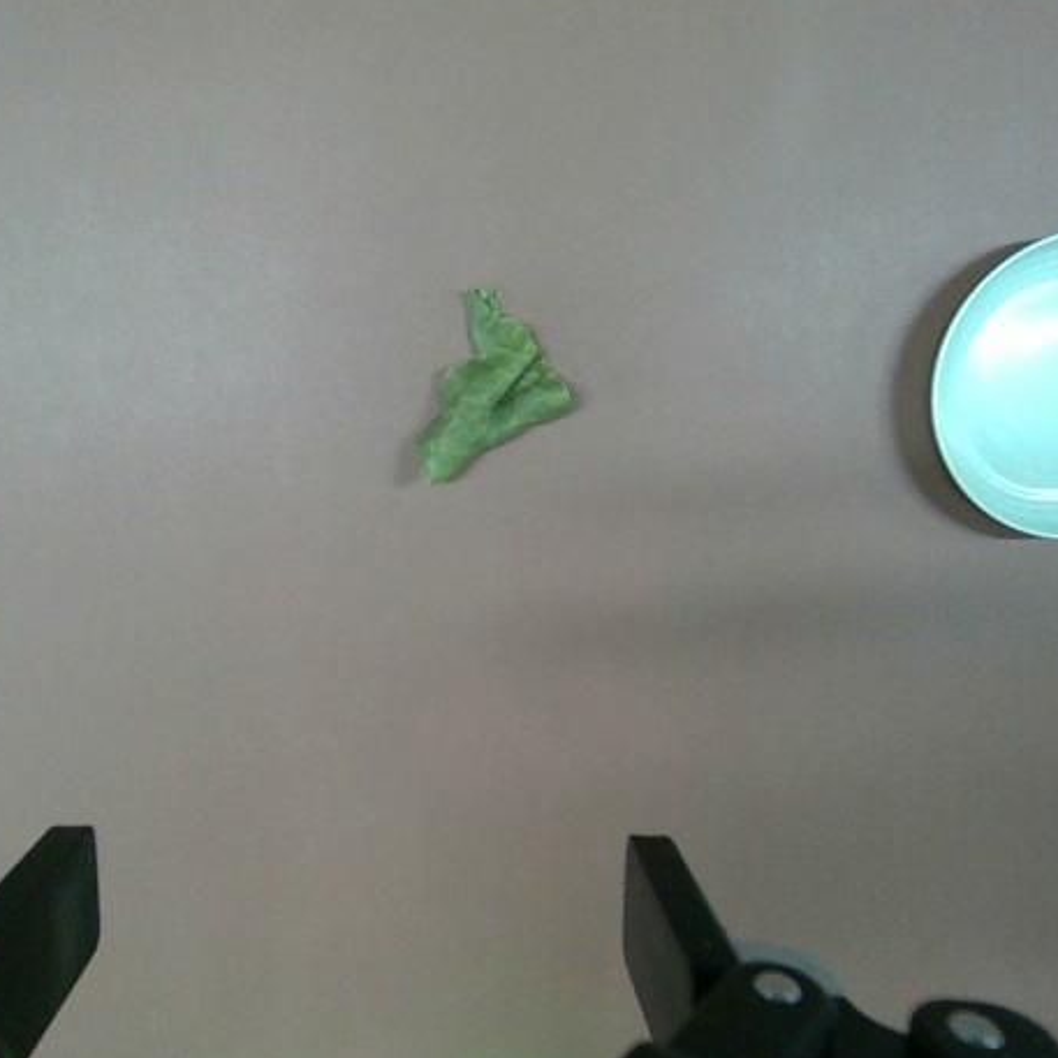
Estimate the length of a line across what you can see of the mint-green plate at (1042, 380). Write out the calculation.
Physical span ≈ 19.0 cm
Edge pixels: (1041, 241), (1041, 535)
Span in pixels = 535 − 241 = 294 px
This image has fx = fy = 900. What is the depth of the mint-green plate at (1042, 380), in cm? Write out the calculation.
Depth = focal length × physical span / span in pixels = 900 × 19.0 / 294 = 58.2 cm
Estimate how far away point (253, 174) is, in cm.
57.9
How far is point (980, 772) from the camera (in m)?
0.64
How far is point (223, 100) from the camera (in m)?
0.57
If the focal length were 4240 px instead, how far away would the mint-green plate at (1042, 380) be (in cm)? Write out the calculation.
Depth = focal length × physical span / span in pixels = 4240 × 19.0 / 294 = 274.0 cm
